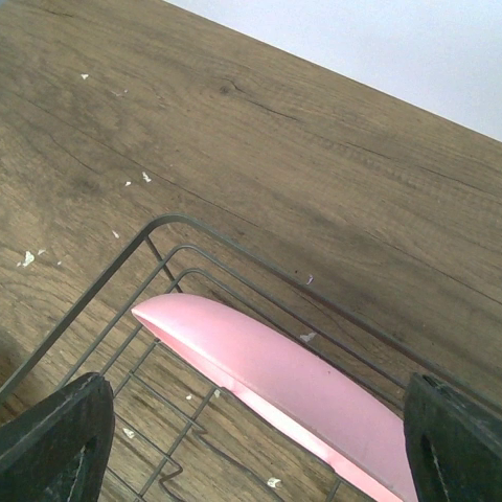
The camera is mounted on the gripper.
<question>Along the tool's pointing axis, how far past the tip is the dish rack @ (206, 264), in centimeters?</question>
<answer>Counting only the direction the gripper points, the dish rack @ (206, 264) is ahead of the jaw tips by 26.8 centimeters.</answer>
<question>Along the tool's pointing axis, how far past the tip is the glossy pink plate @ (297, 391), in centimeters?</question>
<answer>Counting only the direction the gripper points, the glossy pink plate @ (297, 391) is ahead of the jaw tips by 3.4 centimeters.</answer>
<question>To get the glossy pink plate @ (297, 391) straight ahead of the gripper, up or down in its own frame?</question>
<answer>To aim directly at the glossy pink plate @ (297, 391), the end effector must shift, in its own frame, down.</answer>
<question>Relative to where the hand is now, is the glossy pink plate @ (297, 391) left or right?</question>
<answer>Aligning the TCP with the glossy pink plate @ (297, 391) requires a shift to the right.</answer>
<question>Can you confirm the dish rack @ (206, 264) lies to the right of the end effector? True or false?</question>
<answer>false</answer>
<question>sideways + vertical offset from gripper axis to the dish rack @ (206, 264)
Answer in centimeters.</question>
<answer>The sideways and vertical offset from the gripper's axis to the dish rack @ (206, 264) is 4.8 centimeters left and 10.1 centimeters down.</answer>
